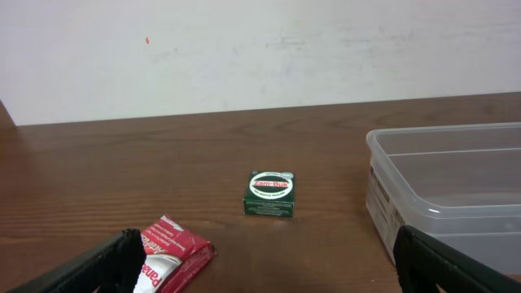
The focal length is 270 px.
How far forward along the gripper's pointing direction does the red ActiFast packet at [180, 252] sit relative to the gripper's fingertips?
That'd be 10.8 centimeters.

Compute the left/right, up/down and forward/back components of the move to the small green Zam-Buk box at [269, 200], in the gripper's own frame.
Shift 0.8 centimeters right, 12.7 centimeters down and 18.9 centimeters forward.

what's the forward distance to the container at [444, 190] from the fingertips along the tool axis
Looks like 21.5 centimeters.

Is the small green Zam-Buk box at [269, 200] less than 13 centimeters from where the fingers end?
nope

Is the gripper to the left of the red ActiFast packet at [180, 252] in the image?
nope

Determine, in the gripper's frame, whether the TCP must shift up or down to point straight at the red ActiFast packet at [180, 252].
To aim directly at the red ActiFast packet at [180, 252], the end effector must shift, in its own frame, down.

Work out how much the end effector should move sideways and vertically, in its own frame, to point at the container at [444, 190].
In the gripper frame, pointing the fingers straight at the container at [444, 190] calls for a shift of 23.9 centimeters right and 13.2 centimeters down.

